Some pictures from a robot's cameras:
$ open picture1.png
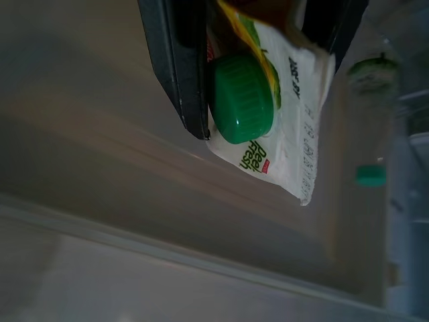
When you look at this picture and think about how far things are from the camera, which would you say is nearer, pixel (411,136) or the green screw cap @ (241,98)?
The green screw cap @ (241,98)
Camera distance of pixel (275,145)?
About 8.9 centimetres
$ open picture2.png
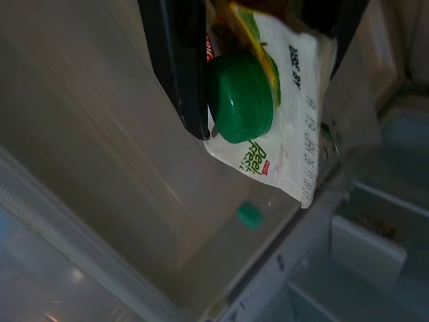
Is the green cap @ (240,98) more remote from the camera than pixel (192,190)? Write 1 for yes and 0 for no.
0
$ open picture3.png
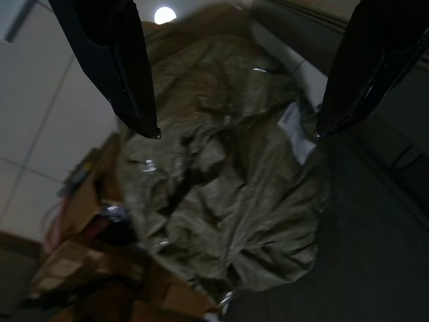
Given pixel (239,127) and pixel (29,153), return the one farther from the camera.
Pixel (29,153)
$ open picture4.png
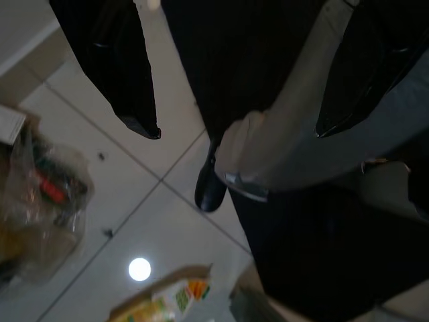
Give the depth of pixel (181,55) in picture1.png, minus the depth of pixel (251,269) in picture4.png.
-58.0 centimetres
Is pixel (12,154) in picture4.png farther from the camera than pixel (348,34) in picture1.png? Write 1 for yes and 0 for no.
1
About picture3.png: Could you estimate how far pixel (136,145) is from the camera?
About 46.2 centimetres
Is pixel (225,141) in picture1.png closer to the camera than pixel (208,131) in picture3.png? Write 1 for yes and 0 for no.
1
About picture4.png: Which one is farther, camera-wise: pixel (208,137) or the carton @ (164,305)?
Pixel (208,137)
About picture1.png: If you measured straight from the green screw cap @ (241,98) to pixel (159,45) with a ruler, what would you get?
About 2.5 centimetres
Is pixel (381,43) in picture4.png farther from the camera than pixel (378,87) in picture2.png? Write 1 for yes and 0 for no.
0
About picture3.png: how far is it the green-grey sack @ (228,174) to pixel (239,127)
About 11.0 centimetres
